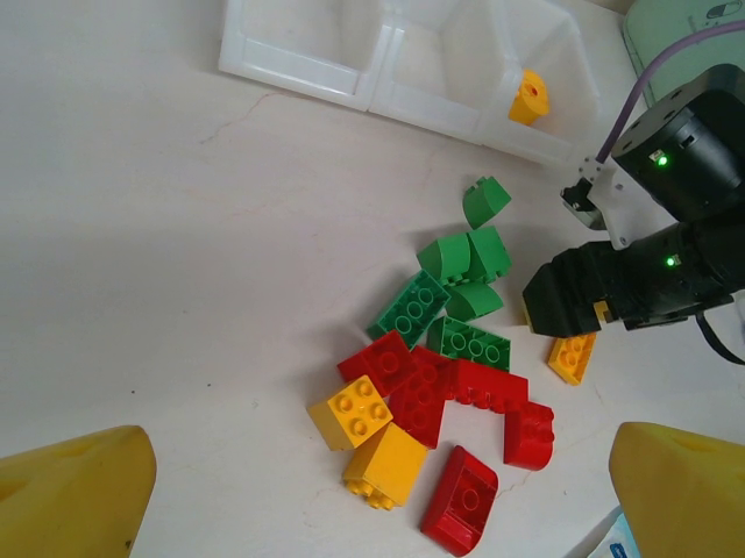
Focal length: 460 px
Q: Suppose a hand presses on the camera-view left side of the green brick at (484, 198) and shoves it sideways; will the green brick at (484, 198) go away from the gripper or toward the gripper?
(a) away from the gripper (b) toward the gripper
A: a
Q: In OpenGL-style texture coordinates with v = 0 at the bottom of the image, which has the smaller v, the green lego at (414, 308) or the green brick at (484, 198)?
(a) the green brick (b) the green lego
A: b
